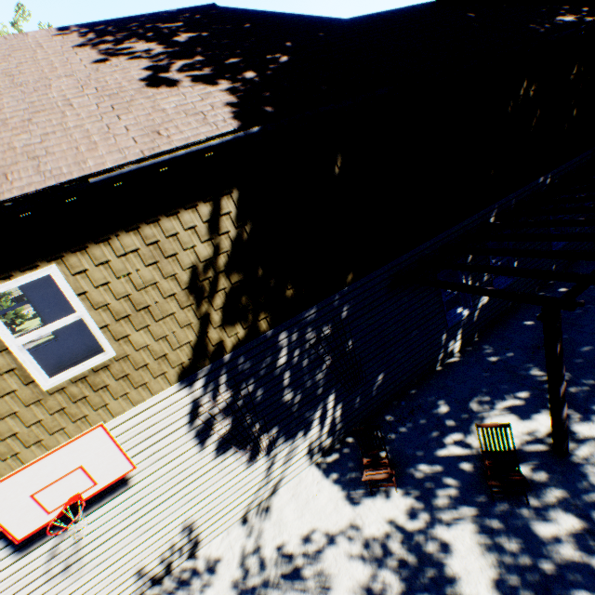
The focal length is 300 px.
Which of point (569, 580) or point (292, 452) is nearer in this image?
point (569, 580)

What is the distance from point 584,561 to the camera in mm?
4062

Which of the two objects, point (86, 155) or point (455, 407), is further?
point (455, 407)

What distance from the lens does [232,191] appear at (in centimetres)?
514

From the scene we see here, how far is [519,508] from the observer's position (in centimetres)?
485

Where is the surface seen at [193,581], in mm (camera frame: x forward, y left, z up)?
(5598, 1950, -5344)

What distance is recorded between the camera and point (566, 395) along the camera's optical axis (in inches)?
247

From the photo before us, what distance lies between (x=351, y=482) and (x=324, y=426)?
1.22 meters

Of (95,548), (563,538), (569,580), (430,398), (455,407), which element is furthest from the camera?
(430,398)

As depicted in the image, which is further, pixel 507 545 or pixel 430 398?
pixel 430 398

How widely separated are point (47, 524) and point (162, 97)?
7.49 meters

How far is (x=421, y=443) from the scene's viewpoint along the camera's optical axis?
21.1 feet

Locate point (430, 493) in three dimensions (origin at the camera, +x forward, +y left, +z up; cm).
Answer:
(551, -247, -363)

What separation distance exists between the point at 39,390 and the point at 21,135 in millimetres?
3925

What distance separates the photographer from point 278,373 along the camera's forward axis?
6.16 m

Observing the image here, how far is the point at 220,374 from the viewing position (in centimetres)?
562

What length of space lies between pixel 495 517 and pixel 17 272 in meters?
8.14

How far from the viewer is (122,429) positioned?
5047mm

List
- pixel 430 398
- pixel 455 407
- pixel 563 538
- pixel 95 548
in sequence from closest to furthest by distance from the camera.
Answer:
pixel 563 538 → pixel 95 548 → pixel 455 407 → pixel 430 398

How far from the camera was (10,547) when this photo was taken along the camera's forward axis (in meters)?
4.64

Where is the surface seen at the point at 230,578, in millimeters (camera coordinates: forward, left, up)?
(5422, 1228, -5125)

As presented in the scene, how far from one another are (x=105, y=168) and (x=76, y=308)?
2066 millimetres

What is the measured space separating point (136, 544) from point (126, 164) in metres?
6.61
